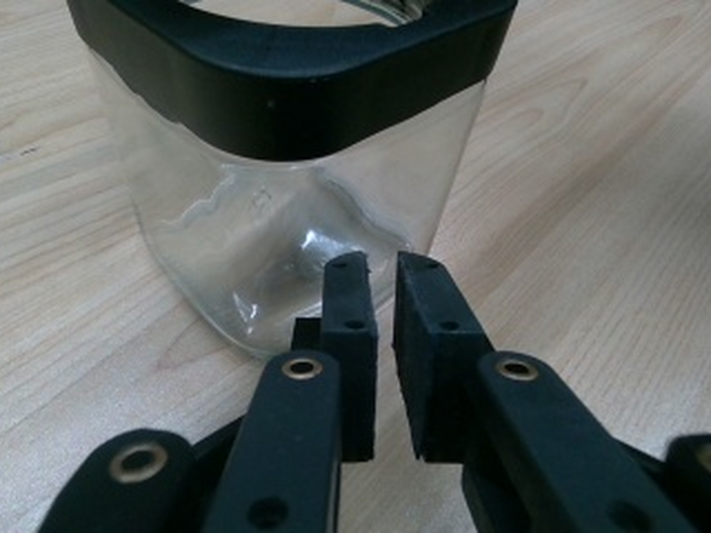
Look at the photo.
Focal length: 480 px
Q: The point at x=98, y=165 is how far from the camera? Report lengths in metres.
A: 0.247 m
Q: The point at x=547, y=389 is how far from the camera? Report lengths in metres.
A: 0.068 m
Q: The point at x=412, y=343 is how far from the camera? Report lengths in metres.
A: 0.090 m
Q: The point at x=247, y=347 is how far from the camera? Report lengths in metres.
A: 0.186 m
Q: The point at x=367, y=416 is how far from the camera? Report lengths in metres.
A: 0.081 m
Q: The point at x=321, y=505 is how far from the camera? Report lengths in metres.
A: 0.047 m
